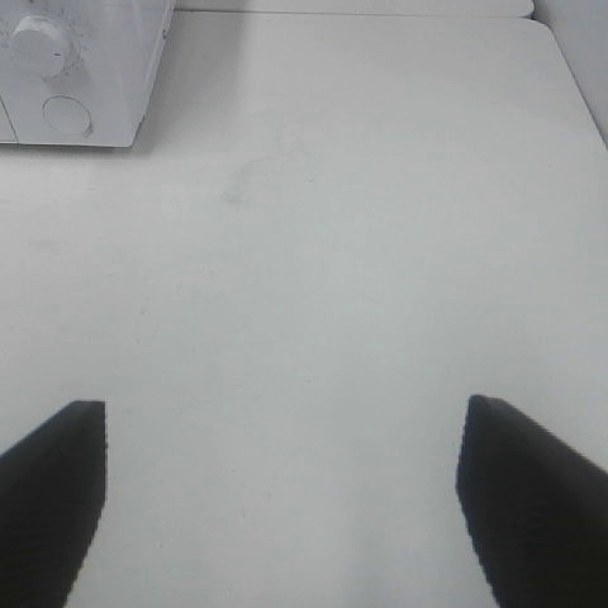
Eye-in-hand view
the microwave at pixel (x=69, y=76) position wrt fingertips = left: 15 centimeters / up: 5 centimeters / forward: 38 centimeters
